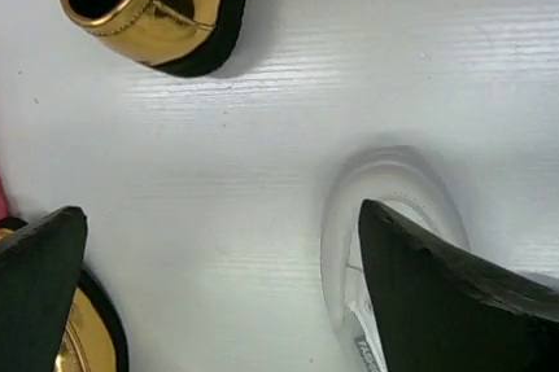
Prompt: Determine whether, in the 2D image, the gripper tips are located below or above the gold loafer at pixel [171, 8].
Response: Below.

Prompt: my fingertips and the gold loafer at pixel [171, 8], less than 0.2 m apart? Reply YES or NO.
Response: YES.

